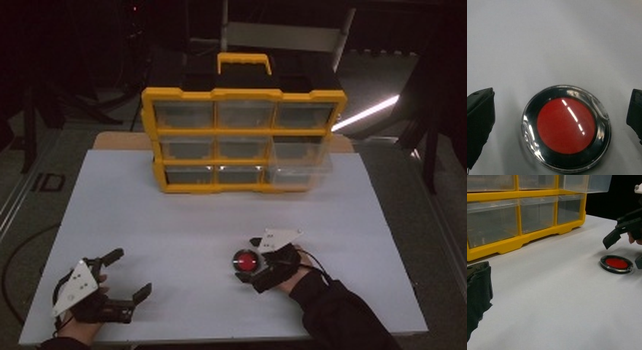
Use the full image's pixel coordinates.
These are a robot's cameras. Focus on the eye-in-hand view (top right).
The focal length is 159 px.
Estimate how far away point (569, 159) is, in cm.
9.7
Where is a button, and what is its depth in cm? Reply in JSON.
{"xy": [566, 127], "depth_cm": 10.8}
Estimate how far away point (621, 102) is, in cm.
12.7
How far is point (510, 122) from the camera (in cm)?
11.7
